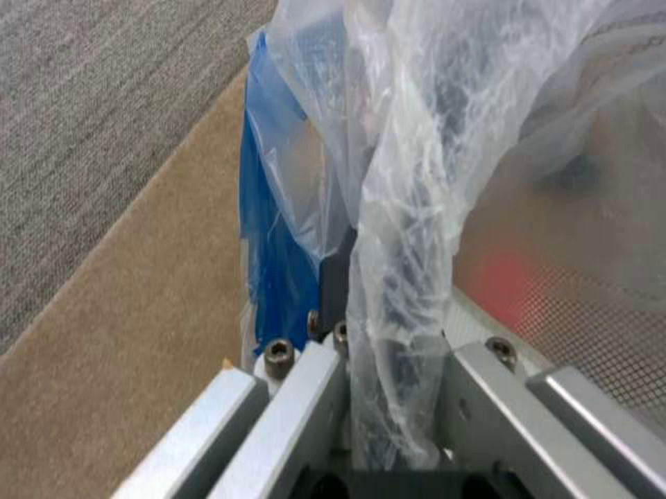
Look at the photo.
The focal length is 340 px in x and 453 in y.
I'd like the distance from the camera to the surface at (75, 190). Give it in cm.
45 cm.
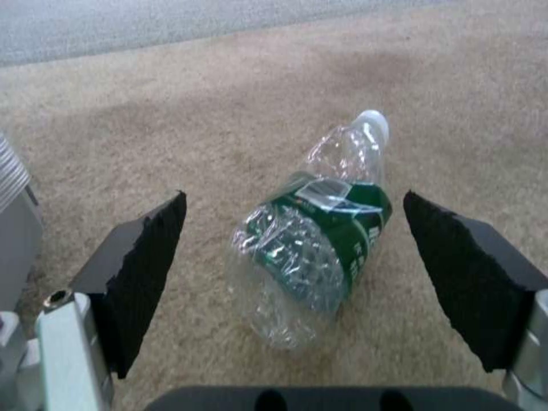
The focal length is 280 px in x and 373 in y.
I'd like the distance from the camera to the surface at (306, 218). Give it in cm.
14 cm.
